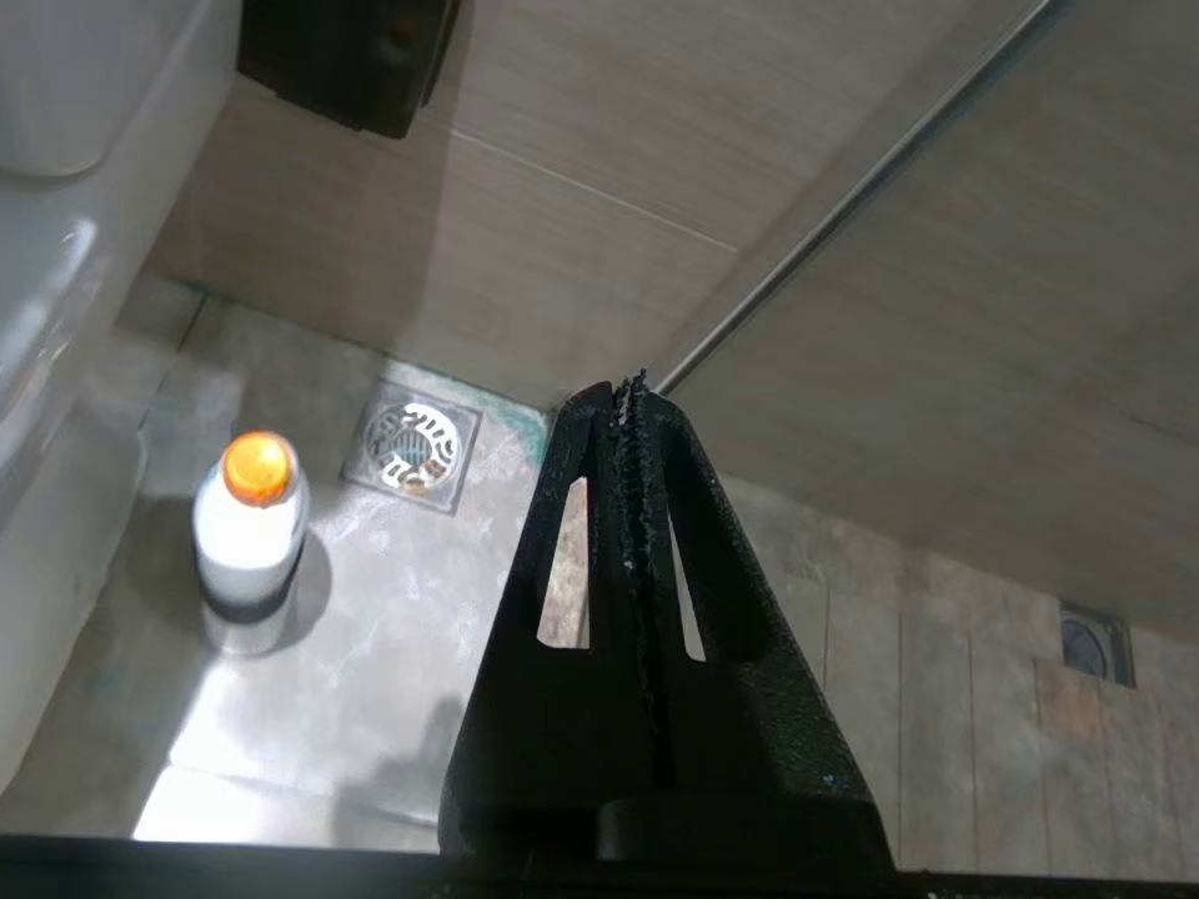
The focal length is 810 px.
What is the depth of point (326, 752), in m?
0.59
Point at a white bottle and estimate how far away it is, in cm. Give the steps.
Location: (251, 503)
Endpoints: (193, 536), (301, 548)
Size in pixels = √((301 − 193)² + (548 − 536)²) = 109 px
Physical size ≈ 5.3 cm
Depth = focal length × physical size ÷ size in pixels = 810 × 5.3 ÷ 109 = 39.4 cm
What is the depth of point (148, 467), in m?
0.63
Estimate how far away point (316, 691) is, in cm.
61.0
